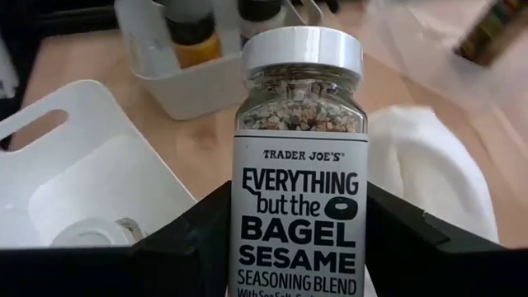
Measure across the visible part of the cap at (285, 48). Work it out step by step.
Physical span: about 3.9 cm
Edge pixels: (243, 47), (361, 52)
Span in pixels = sqrt((361 - 243)^2 + (52 - 47)^2) = 118 px
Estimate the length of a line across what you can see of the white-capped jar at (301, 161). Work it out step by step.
Physical span: about 4.0 cm
Edge pixels: (233, 160), (366, 163)
Span in pixels = sqrt((366 - 233)^2 + (163 - 160)^2) = 133 px
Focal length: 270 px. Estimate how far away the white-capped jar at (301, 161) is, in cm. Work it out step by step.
Distance from the camera = focal length * physical span / span in pixels = 270 * 4.0 / 133 = 8.1 cm
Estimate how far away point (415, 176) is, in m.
0.217
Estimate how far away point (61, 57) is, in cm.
36.6
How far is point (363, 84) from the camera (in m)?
0.337
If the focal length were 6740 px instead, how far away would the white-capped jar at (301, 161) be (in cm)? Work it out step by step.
Distance from the camera = focal length * physical span / span in pixels = 6740 * 4.0 / 133 = 202.7 cm
